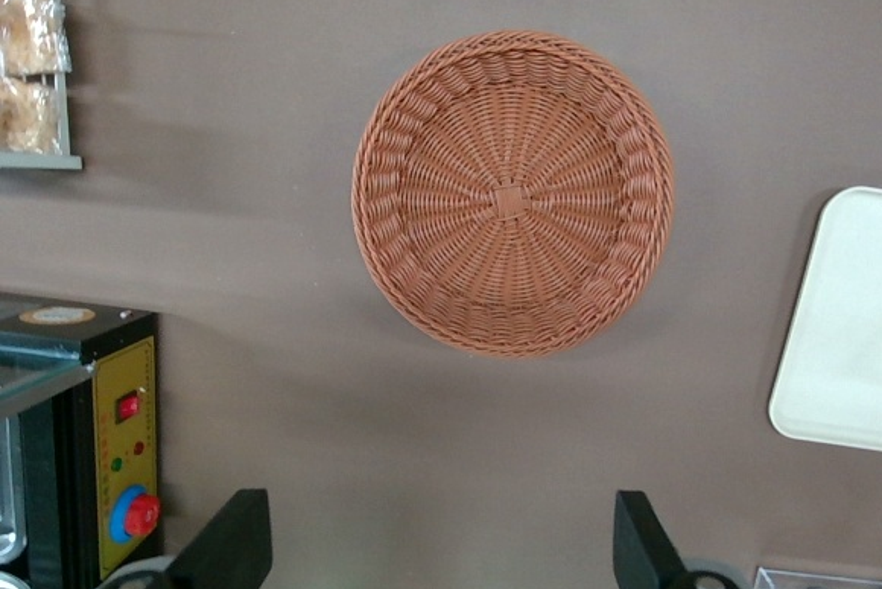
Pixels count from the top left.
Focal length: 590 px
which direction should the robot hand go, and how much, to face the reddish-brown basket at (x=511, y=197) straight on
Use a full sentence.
Getting the TCP in line with the reddish-brown basket takes 1.4 inches to the right and 3.7 inches up.
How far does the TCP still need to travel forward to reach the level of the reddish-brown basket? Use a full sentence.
In the gripper's forward direction, the gap from the tips to the reddish-brown basket measures 17.2 inches.
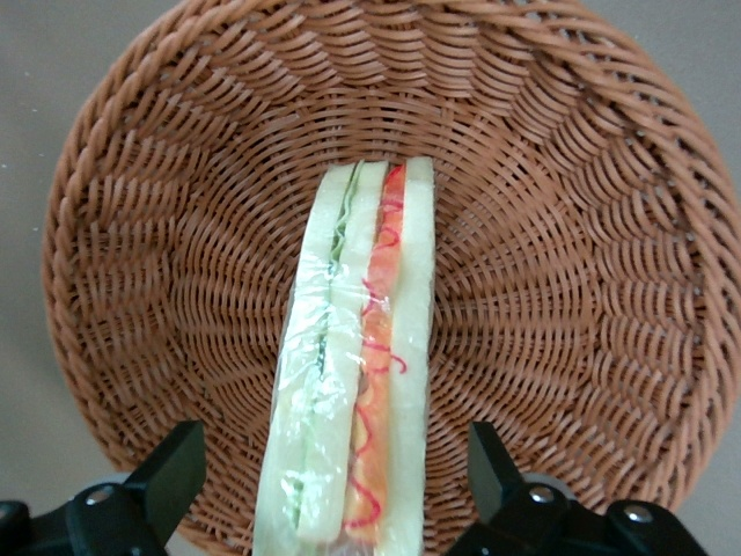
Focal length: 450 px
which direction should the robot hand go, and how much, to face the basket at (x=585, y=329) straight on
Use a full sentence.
Getting the TCP in line with the basket takes 4.5 inches to the right and 0.8 inches up.
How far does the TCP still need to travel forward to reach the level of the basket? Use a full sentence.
In the gripper's forward direction, the gap from the tips to the basket measures 2.2 inches.
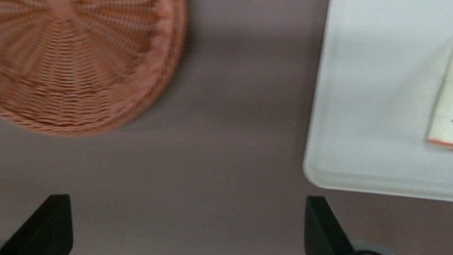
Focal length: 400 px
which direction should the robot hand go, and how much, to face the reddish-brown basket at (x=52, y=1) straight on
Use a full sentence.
Getting the TCP in line with the reddish-brown basket takes 7.2 inches to the left and 3.4 inches up.
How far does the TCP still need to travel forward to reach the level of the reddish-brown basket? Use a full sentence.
In the gripper's forward direction, the gap from the tips to the reddish-brown basket measures 12.5 inches.
